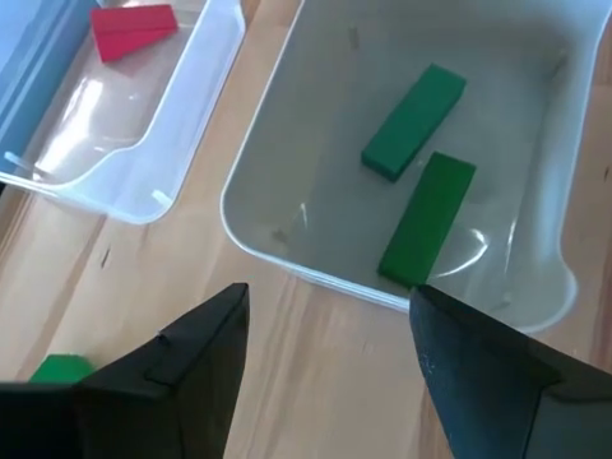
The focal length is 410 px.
gripper advance to level with the red block @ (126, 27) ... 248 millimeters
gripper advance to level with the green block @ (425, 107) ... 158 millimeters
gripper line to the green block @ (425, 107), vertical (wrist cam) ... up: 42 millimeters
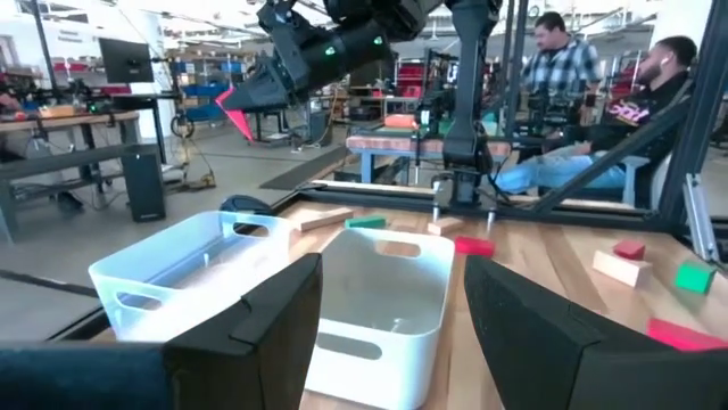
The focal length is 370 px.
gripper advance to level with the red block @ (688, 341) ... 185 millimeters
gripper line to the red block @ (688, 341), vertical (wrist cam) ... down: 179 millimeters
